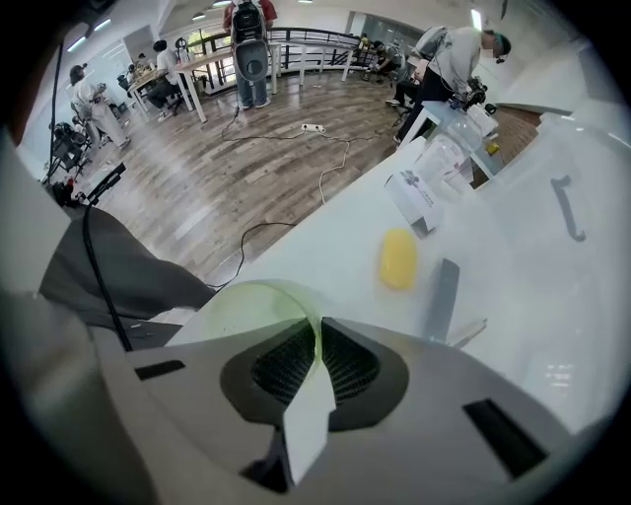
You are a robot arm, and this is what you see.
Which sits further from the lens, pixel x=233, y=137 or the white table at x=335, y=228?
pixel x=233, y=137
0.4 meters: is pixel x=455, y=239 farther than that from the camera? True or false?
false
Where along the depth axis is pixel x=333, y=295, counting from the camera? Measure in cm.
roughly 18.9 centimeters
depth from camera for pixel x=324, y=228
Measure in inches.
roughly 8.5 inches
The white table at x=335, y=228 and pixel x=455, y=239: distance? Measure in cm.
roughly 26.1 centimeters
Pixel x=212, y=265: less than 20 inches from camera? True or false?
false
